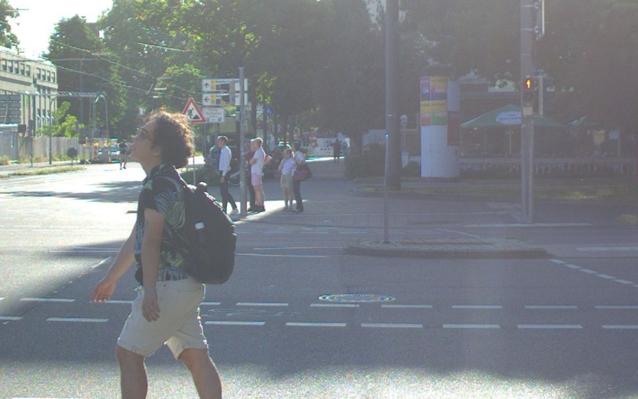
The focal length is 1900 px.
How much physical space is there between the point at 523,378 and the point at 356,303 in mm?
5689

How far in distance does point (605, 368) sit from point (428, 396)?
2184 millimetres

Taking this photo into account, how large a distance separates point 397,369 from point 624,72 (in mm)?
36015

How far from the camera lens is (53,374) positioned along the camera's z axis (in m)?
13.0

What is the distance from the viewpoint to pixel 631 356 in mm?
14557

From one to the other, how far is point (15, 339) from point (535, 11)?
3239cm

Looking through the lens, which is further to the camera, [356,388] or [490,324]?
[490,324]

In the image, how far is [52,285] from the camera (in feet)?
66.5

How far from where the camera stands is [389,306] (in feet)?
60.7

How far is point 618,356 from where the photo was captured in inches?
576

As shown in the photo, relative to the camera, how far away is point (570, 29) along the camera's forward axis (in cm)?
4692

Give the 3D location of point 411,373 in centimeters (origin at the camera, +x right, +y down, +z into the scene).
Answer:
(65, 121, 1336)

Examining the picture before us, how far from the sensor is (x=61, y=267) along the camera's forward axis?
22996 millimetres

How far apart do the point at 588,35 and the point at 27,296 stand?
2798cm

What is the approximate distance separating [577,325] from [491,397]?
489 centimetres

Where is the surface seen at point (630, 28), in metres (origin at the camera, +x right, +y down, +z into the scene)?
(7.25, -3.95, 44.02)

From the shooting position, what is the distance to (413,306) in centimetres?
1844

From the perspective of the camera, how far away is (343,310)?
1815cm

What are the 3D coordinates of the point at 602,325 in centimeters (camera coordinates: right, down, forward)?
(253, 111, 1683)
